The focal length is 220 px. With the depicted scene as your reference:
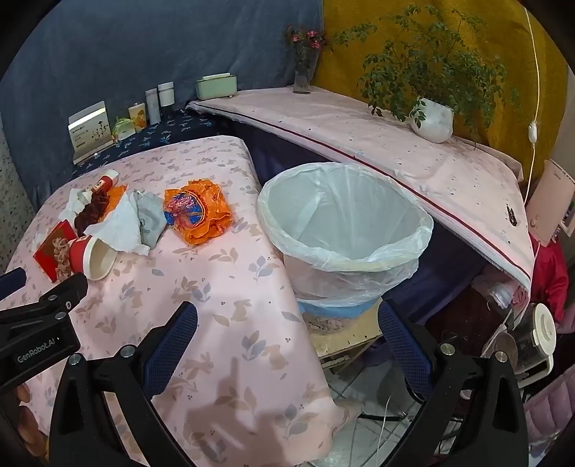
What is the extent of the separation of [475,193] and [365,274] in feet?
1.187

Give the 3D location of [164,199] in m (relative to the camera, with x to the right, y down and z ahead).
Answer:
(-0.198, -0.067, 0.311)

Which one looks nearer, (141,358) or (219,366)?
(141,358)

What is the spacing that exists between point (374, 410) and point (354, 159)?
90.6cm

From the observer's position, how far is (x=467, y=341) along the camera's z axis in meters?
0.407

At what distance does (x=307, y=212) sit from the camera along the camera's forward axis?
0.436m

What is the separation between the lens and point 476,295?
19.71 inches

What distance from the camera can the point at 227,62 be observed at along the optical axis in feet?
2.821

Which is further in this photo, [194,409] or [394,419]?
[394,419]

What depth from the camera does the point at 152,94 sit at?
29.29 inches

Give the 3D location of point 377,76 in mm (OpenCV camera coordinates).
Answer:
(264, -495, 493)

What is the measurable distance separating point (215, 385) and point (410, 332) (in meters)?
0.155

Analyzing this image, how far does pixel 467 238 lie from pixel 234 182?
396mm

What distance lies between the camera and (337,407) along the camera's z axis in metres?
0.148

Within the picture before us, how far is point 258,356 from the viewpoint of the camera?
0.561 ft

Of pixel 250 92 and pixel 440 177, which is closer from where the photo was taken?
pixel 440 177

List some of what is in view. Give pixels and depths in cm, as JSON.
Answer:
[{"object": "bin", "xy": [344, 215], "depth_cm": 44.9}]

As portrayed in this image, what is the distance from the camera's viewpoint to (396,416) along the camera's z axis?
2.007 feet
